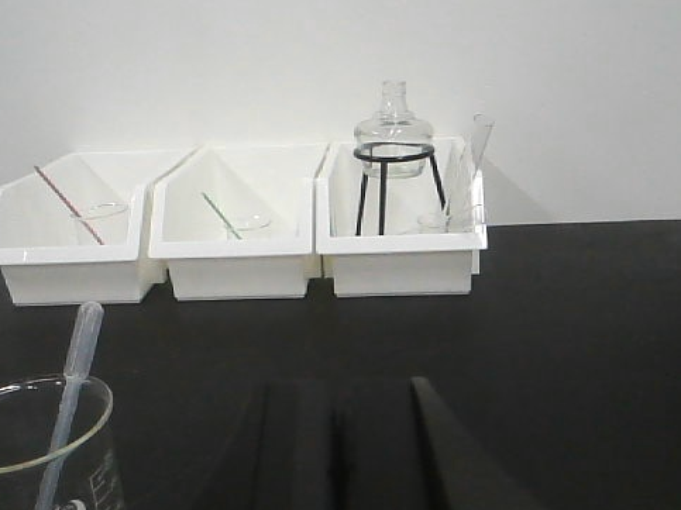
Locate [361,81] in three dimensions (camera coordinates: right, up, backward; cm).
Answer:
(2.4, 20.0, -79.6)

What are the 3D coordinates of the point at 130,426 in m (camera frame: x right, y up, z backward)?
(-0.142, -0.116, -0.475)

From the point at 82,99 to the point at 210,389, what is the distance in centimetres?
46.4

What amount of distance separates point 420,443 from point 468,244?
52.8 cm

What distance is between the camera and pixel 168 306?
66.4 cm

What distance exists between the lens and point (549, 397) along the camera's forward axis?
48.3 centimetres

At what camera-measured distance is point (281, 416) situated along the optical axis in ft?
0.327

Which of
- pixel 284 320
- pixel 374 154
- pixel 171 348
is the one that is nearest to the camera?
pixel 171 348

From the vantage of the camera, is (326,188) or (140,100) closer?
(326,188)

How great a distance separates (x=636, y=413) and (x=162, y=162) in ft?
1.931

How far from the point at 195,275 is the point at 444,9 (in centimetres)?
39.7

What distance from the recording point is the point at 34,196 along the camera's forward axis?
0.717 meters

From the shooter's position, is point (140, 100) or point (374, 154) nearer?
point (374, 154)

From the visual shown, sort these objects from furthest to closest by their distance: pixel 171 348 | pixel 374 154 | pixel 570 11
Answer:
1. pixel 570 11
2. pixel 374 154
3. pixel 171 348

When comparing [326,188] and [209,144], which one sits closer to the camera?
[326,188]

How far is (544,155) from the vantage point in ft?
2.677

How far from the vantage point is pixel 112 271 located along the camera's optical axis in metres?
0.658

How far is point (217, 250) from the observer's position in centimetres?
63.5

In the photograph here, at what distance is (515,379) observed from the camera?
509 millimetres

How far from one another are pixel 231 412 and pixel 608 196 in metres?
0.551

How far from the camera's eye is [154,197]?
2.151 feet

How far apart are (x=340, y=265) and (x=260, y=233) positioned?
0.565 ft

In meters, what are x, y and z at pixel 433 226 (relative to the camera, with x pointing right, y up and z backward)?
(0.094, 0.029, -0.706)
